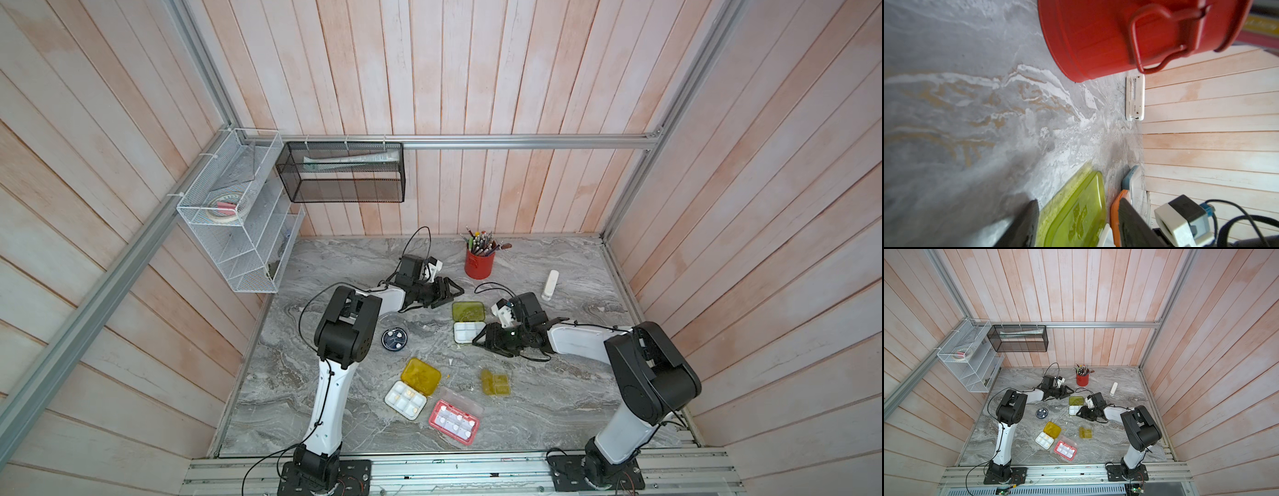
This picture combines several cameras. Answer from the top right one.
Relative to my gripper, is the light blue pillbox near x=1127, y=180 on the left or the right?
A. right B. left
A
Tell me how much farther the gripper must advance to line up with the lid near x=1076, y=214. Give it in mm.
25 millimeters.
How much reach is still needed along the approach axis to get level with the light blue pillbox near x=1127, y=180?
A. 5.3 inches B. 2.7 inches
A
